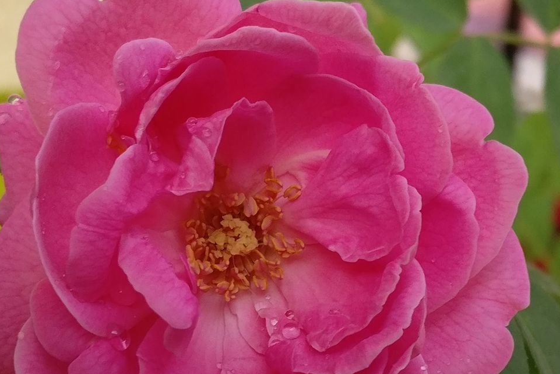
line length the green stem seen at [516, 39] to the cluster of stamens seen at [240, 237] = 3.8 in.
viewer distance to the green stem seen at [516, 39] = 9.6 in.
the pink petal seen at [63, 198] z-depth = 5.9 in.
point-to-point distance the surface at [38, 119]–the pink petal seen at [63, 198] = 0.4 in.
